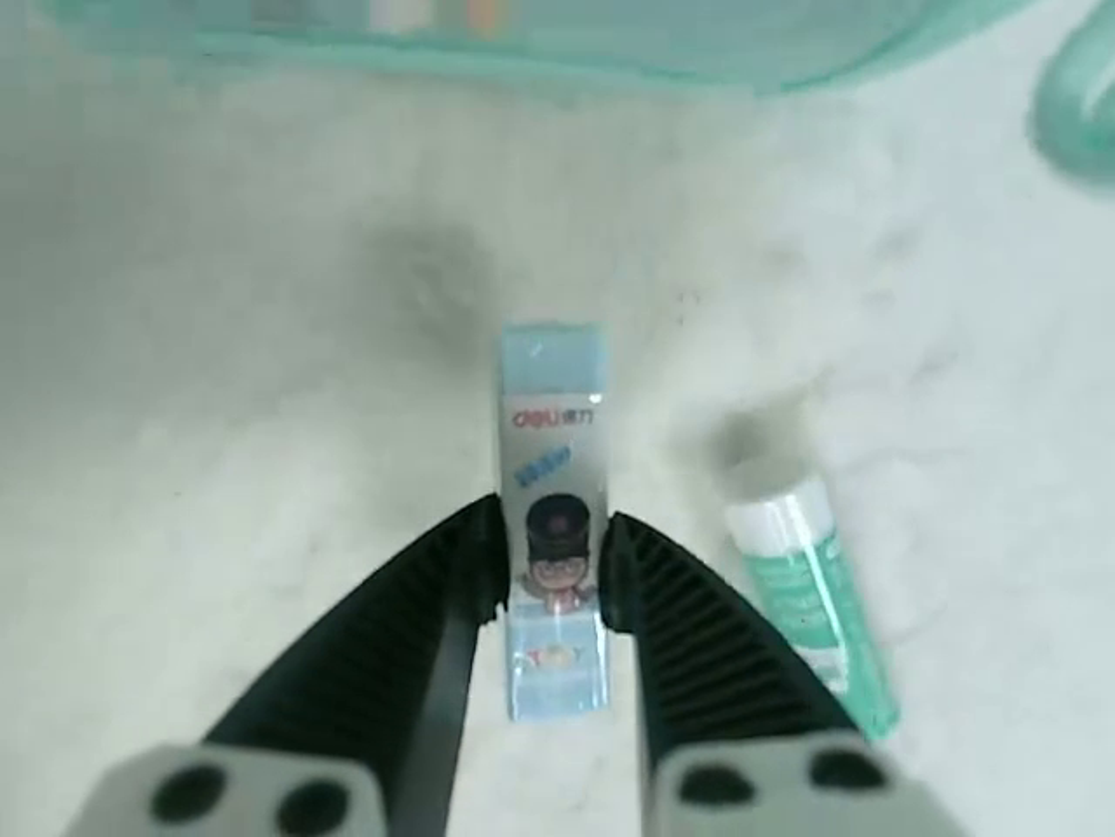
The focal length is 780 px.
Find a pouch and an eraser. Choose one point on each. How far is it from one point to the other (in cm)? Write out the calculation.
Pouch: at (525, 35), depth ≈ 14.5 cm
Eraser: at (553, 421), depth ≈ 13.0 cm
Offset across the image ≈ 7.1 cm
Depth offset = 14.5 − 13.0 = 1.5 cm
Total distance = √(offset across the image² + depth offset²) = √(7.1² + 1.5²) = 7.3 cm
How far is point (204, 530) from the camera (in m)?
0.155
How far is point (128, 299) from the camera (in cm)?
14.2
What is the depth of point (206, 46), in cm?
13.6
